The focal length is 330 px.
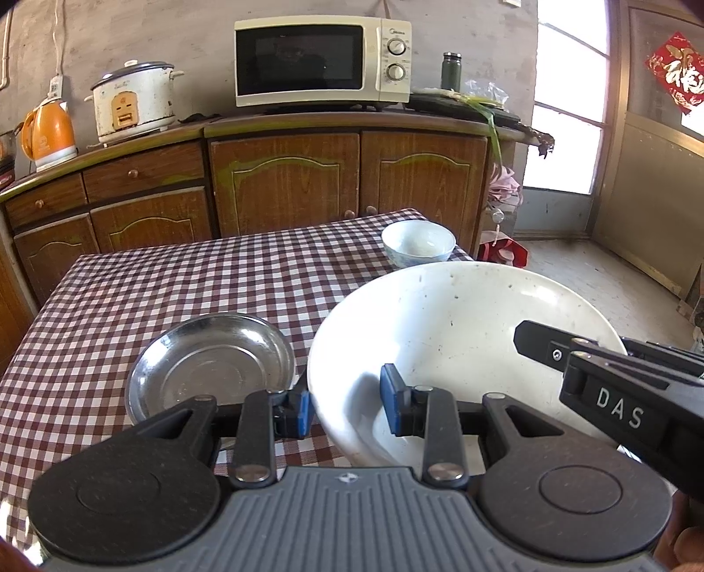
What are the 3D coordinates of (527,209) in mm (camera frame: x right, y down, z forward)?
(1041, -530, 1679)

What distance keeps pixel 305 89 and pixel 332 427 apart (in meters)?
0.83

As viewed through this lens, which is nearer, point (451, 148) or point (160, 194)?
point (160, 194)

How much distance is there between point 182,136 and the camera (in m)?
0.64

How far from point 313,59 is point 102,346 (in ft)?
2.53

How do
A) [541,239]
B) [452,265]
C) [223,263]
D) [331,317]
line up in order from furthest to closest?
[541,239], [223,263], [452,265], [331,317]

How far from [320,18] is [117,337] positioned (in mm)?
821

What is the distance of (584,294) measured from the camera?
129.7cm

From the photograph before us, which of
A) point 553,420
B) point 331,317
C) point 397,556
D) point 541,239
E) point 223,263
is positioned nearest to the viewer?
point 397,556

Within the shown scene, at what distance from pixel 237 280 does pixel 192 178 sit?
0.38 m

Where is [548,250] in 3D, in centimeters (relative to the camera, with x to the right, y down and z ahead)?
(115.5, -28.9, 165.3)

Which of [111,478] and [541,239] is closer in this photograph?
[111,478]

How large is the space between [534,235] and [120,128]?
209.0 cm

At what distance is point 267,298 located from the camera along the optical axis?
1.643 ft

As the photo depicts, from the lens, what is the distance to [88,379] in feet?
1.11

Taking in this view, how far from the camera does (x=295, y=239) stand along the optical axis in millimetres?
667

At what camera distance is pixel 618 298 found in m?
1.27

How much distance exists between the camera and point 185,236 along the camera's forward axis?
2.572 ft

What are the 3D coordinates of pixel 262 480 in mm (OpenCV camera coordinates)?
(-18, 36, 56)

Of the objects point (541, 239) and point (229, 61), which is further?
point (541, 239)

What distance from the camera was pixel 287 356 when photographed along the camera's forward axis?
1.178 ft

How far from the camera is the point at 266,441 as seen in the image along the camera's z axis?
0.229 ft

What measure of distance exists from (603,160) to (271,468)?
242.1 centimetres
